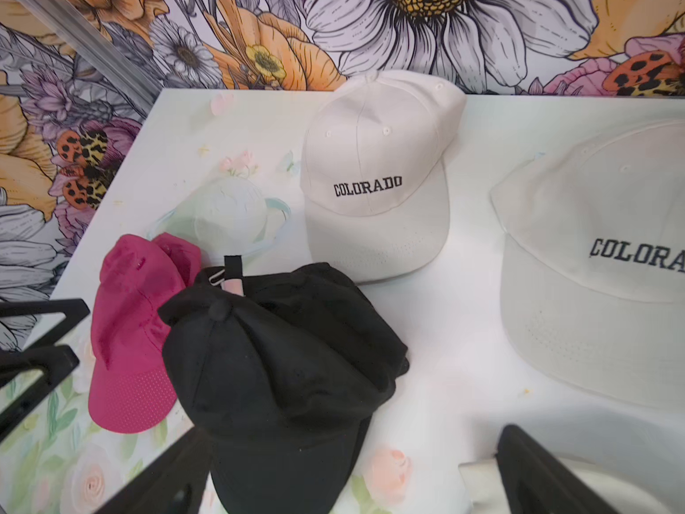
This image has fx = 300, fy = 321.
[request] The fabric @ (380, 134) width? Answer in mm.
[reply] The fabric @ (380, 134): about 176mm.
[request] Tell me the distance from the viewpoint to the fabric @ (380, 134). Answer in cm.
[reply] The depth is 29.4cm.
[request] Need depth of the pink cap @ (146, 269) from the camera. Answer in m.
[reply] 0.370m or so.
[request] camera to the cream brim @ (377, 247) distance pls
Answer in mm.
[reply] 353mm or so.
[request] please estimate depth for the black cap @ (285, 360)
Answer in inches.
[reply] It's roughly 8.2in from the lens.
